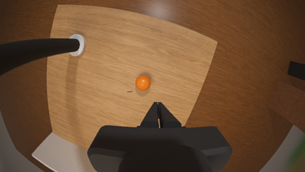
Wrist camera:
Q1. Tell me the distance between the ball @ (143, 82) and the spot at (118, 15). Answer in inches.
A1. approx 10.6in

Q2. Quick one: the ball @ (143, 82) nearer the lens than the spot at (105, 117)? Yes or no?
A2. yes

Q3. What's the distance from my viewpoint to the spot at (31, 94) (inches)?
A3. Close to 56.1in.

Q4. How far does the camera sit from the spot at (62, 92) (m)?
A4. I'd say 0.486m.

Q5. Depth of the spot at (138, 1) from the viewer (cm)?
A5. About 108.7cm.

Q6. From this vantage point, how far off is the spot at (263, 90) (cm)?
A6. Its depth is about 139.3cm.

